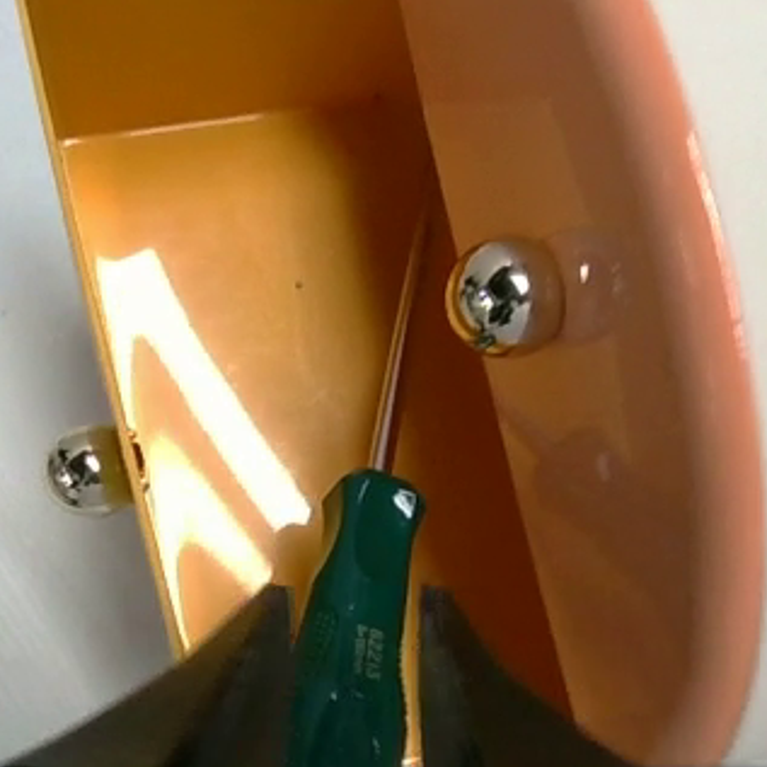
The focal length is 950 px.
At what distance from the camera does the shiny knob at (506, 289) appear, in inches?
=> Roughly 7.0 in
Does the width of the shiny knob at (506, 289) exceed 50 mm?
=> No
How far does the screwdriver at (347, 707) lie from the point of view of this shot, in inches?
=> Roughly 7.0 in
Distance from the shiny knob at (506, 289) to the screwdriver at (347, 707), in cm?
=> Roughly 8.4 cm
